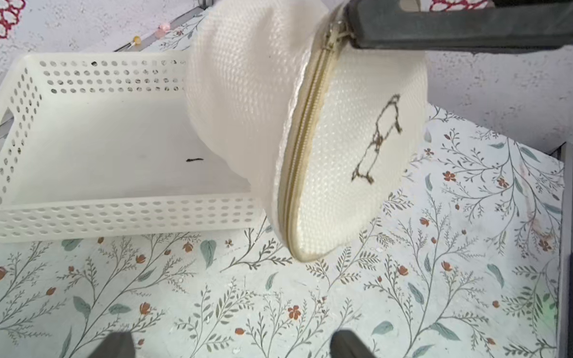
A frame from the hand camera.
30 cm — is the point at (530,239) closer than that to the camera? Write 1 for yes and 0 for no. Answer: 0
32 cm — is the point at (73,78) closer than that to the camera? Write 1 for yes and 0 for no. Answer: 0
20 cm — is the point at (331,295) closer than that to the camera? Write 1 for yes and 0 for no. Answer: 0
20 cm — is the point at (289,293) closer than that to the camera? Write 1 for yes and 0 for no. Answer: 0
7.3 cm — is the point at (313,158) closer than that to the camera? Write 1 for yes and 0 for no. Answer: 0
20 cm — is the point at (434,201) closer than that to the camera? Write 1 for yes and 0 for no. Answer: 0
